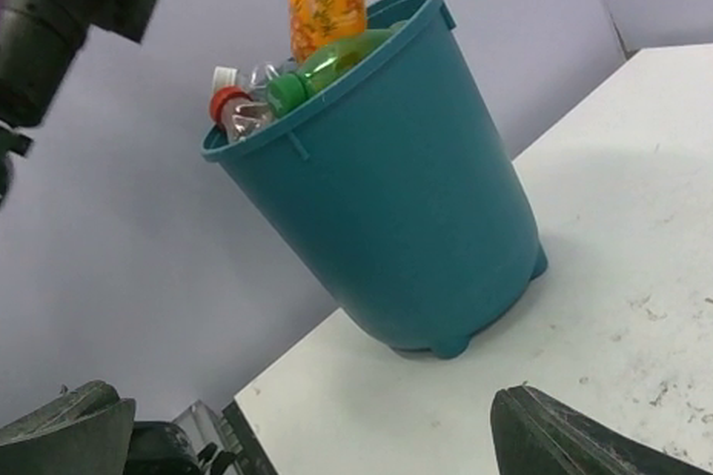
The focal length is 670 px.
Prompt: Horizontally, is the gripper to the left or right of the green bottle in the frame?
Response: left

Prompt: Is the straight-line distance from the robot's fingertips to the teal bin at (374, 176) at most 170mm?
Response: no

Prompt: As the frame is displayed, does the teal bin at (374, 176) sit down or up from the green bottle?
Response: down

